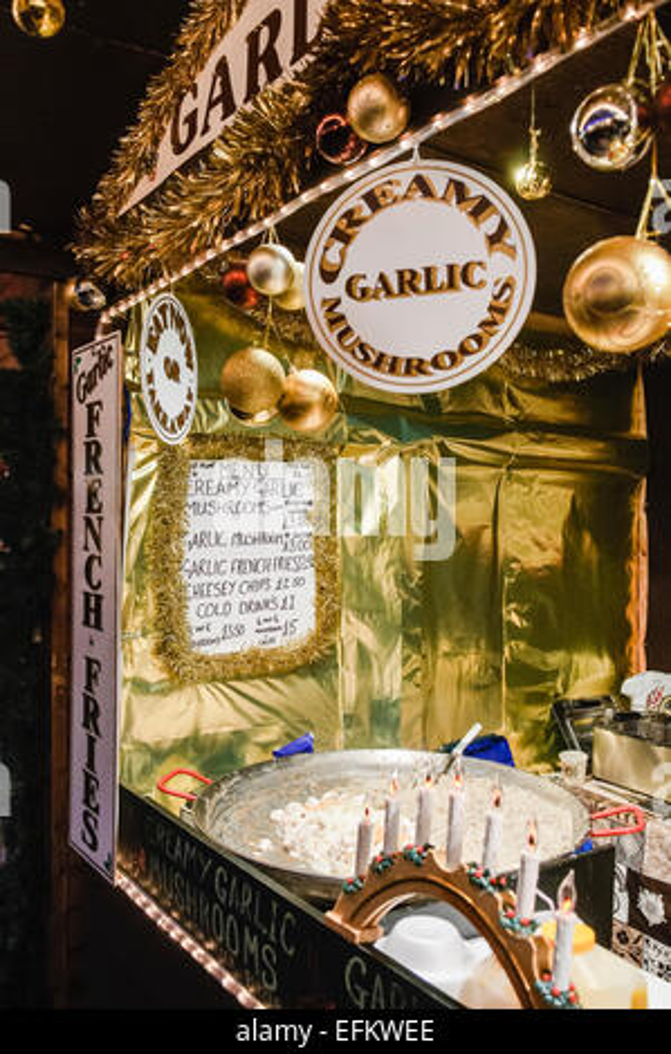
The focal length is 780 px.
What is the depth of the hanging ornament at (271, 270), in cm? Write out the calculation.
Edge pixels: (272, 243), (272, 298)
Physical size ~ 15.1 cm
Size in pixels = 298 - 243 = 55 px
Distance from the camera = focal length * physical size / size in pixels = 780 * 15.1 / 55 = 214.1 cm
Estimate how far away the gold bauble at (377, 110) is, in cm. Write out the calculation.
Edge pixels: (378, 74), (378, 146)
Physical size ~ 14.7 cm
Size in pixels = 146 - 74 = 72 px
Distance from the camera = focal length * physical size / size in pixels = 780 * 14.7 / 72 = 159.2 cm
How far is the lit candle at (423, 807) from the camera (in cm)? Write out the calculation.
Edge pixels: (426, 777), (422, 847)
Physical size ~ 13.0 cm
Size in pixels = sqrt((426 - 422)**2 + (847 - 777)**2) = 70 px
Distance from the camera = focal length * physical size / size in pixels = 780 * 13.0 / 70 = 144.9 cm
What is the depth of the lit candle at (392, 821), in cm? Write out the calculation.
Edge pixels: (393, 779), (390, 855)
Physical size ~ 14.9 cm
Size in pixels = sqrt((393 - 390)**2 + (855 - 779)**2) = 76 px
Distance from the camera = focal length * physical size / size in pixels = 780 * 14.9 / 76 = 152.9 cm
